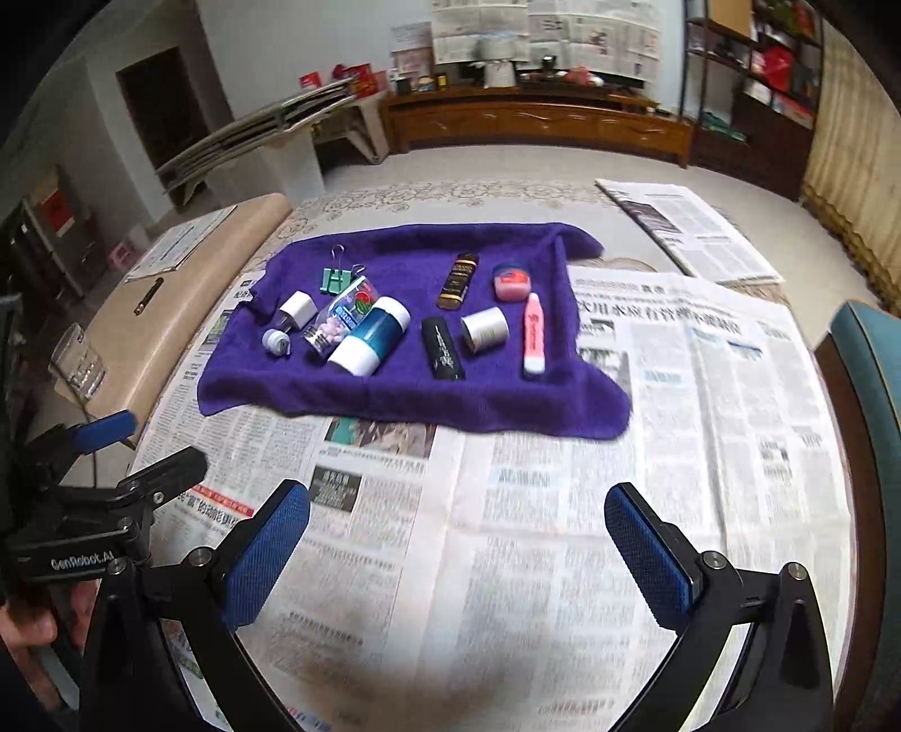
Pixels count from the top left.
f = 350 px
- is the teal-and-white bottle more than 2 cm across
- Yes
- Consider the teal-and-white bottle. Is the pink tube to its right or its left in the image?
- Right
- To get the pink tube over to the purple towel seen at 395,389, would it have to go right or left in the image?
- Left
